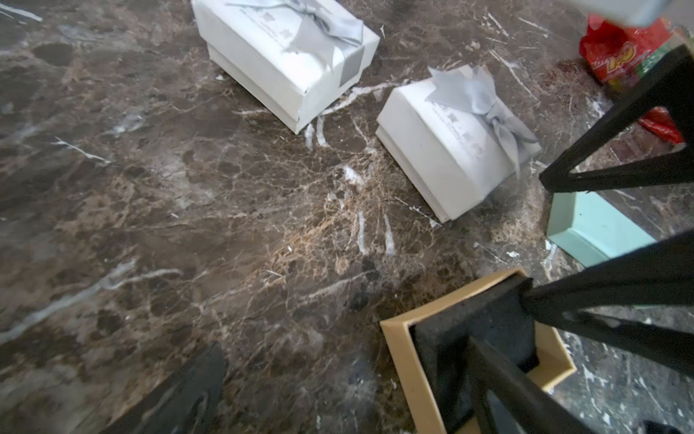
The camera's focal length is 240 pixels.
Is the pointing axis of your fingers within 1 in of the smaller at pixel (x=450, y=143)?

No

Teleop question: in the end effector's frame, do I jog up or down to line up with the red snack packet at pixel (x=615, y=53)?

up

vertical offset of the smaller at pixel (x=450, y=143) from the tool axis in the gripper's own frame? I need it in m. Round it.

up by 0.06

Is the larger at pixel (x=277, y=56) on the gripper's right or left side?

left

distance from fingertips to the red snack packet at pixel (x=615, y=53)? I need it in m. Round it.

0.43

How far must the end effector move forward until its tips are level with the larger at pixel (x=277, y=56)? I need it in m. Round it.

0.08

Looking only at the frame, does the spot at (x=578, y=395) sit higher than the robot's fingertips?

No

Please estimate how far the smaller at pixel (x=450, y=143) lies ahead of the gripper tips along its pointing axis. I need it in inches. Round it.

3

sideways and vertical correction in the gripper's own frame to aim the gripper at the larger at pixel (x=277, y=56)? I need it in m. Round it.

left by 0.03; up by 0.10

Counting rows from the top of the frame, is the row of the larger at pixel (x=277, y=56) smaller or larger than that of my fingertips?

Smaller

